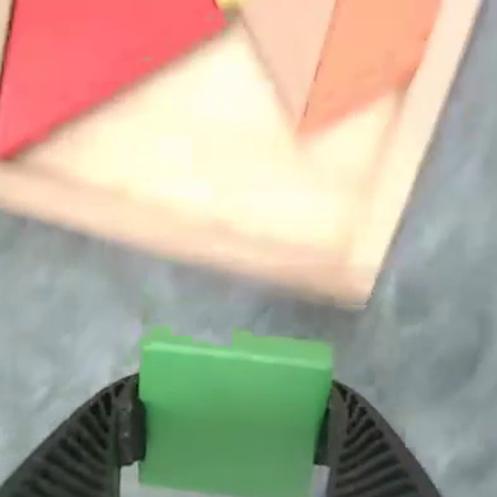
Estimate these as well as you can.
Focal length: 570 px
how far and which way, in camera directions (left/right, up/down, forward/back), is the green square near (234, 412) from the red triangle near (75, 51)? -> 4.0 cm to the right, 8.6 cm down, 1.9 cm back
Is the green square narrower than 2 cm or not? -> no
